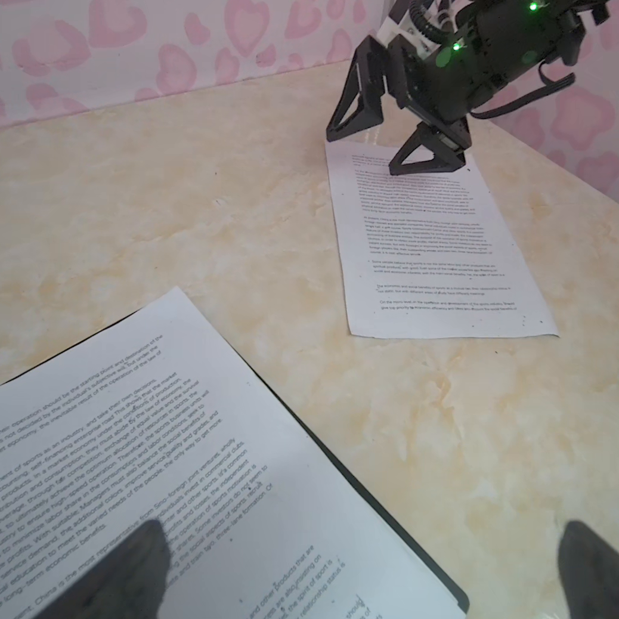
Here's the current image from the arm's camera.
[request] Tell me if the tool tip is pointed at the slightly top sheet at <435, 271> with no more than 5 cm of miss. Write 1 for yes and 0 for no.
[reply] 0
[request] If I'm looking through this camera, how far away is the slightly top sheet at <435, 271>?
[reply] About 41.0 cm
